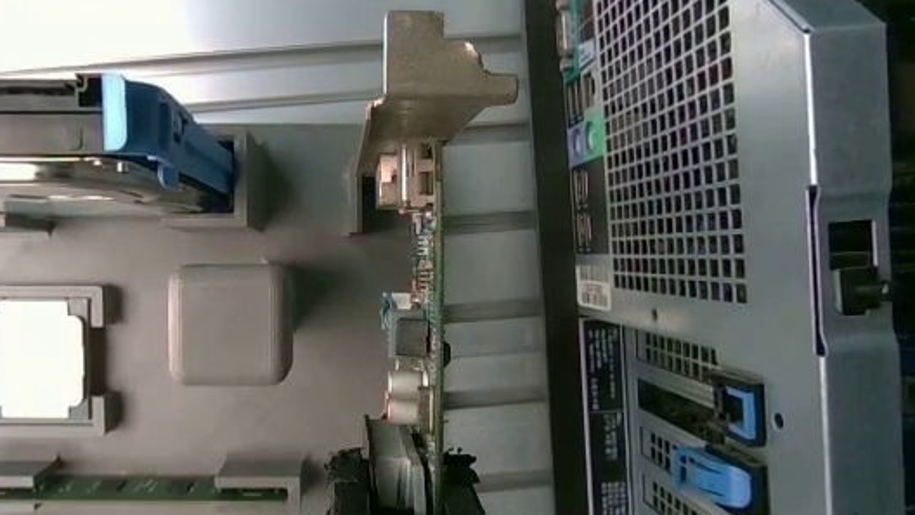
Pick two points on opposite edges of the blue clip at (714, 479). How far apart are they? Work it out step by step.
Real size: about 2.2 cm
Edge pixels: (673, 462), (750, 494)
Apparent size = sqrt((750 - 673)^2 + (494 - 462)^2) = 83 px
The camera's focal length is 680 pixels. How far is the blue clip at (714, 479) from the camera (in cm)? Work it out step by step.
Distance from the camera = focal length * real size / apparent size = 680 * 2.2 / 83 = 18.0 cm
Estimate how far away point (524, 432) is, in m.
0.313
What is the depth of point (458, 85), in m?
0.119
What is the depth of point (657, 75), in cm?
20.6
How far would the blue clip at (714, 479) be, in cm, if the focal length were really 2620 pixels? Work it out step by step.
Distance from the camera = focal length * real size / apparent size = 2620 * 2.2 / 83 = 69.4 cm
